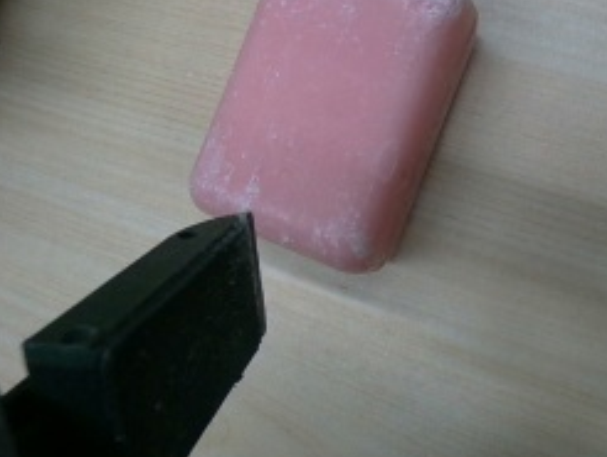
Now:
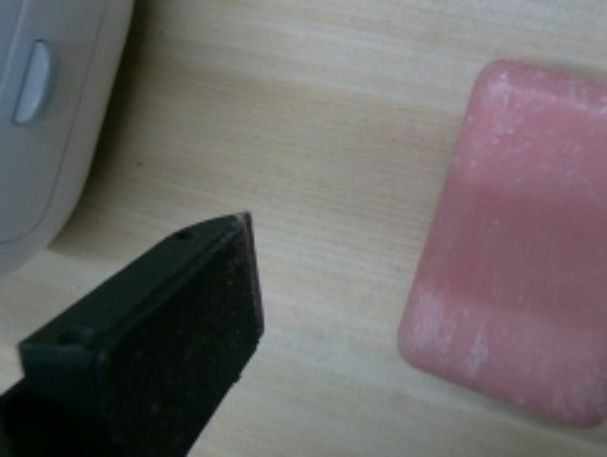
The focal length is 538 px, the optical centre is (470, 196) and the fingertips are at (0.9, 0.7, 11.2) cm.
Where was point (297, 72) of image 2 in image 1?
out of view
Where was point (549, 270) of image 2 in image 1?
[318, 118]
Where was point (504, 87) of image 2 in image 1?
out of view
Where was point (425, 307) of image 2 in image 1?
[210, 150]
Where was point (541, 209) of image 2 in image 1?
[316, 63]
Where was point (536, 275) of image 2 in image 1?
[306, 121]
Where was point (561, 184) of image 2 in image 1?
[335, 40]
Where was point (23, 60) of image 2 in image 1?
out of view
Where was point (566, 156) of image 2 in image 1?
[341, 17]
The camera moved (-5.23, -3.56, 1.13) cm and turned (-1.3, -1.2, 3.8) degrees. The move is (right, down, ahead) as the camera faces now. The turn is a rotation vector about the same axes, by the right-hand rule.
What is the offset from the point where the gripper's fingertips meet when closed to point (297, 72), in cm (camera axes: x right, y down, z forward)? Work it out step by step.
In image 1: out of view, so can't triangulate
Estimated depth ≈ 16.3 cm
Right of the camera = (x - centre x) * depth / focal length = (297 - 470) * 16.3 / 538 = -5.2 cm
Down from the camera = (y - centre y) * depth / focal length = (72 - 196) * 16.3 / 538 = -3.8 cm
From the fingertips = (right, down, depth) - fingertips = (-5.2, -3.8, 16.3) - (0.9, 0.7, 11.2) = (-6.1, -4.5, 5.1) cm
Would closing now pinch that exact spot? no
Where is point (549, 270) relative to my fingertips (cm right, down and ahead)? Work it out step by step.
In image 1: (318, 118)
Lens distortion: small
Without the rotation = (318, 118) rotated by (1.3, 1.2, -3.8) degrees = (324, 116)
Parallax in x = 324 - 549 = -225 px
Pixels from centre = 324 - 470 = -146 px
Depth = (focal length * move right - pixels from centre * move ahead) / parallax = (538 * (-5.23) - (-146) * 1.13) / (-225) = (-2813.74 - (-164.98)) / (-225) = -2648.76 / (-225) = 11.8 cm
Right of the camera = (x - centre x) * depth / focal length = (549 - 470) * 11.8 / 538 = 1.7 cm
Down from the camera = (y - centre y) * depth / focal length = (270 - 196) * 11.8 / 538 = 1.6 cm
From the fingertips = (right, down, depth) - fingertips = (1.7, 1.6, 11.8) - (0.9, 0.7, 11.2) = (0.8, 0.9, 0.6) cm
Would closing now pinch that exact spot? maybe
